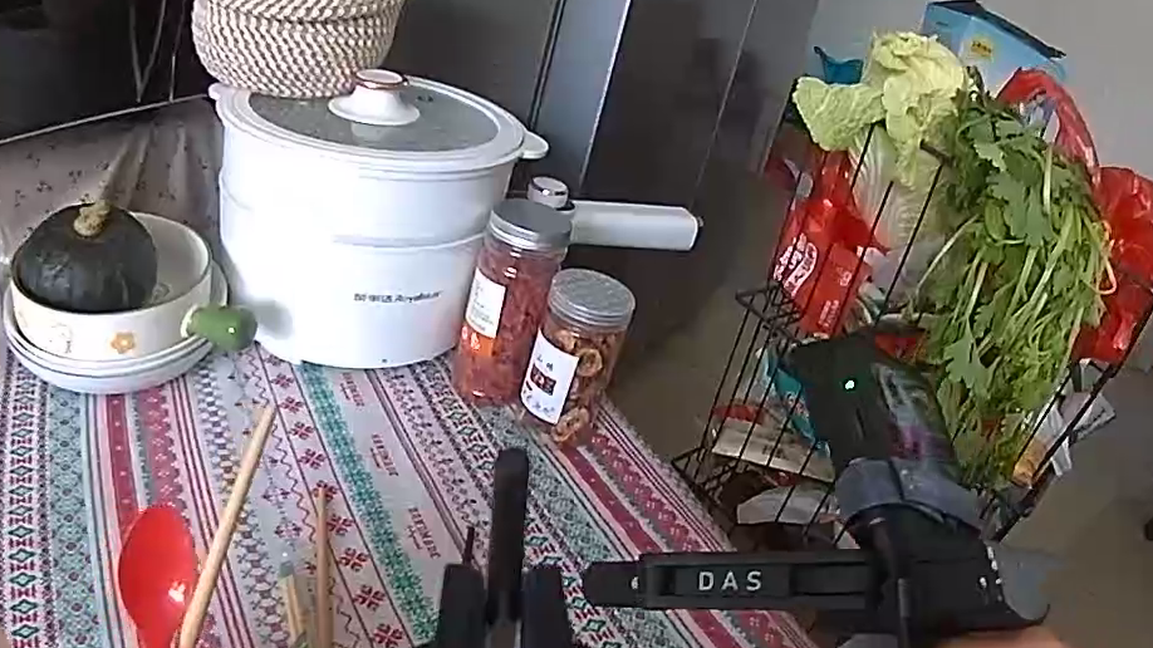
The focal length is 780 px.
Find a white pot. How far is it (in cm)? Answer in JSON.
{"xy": [356, 207], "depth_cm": 47.9}
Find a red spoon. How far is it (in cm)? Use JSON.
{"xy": [160, 559], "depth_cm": 22.4}
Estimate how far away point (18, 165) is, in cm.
57.6
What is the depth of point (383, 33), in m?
0.524
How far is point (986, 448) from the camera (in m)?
0.421
